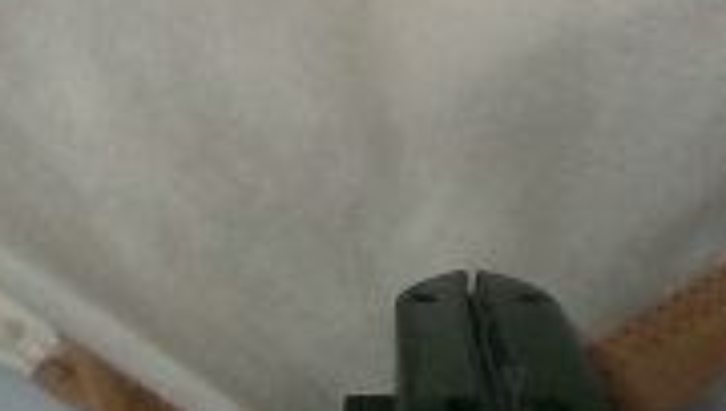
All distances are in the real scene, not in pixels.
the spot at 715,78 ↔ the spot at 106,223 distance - 7.4 cm.
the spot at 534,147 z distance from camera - 10.9 cm.
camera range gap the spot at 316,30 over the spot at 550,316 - 3.1 cm.
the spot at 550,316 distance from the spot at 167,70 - 5.3 cm.
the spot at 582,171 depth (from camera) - 10.6 cm.
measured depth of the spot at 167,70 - 10.6 cm.
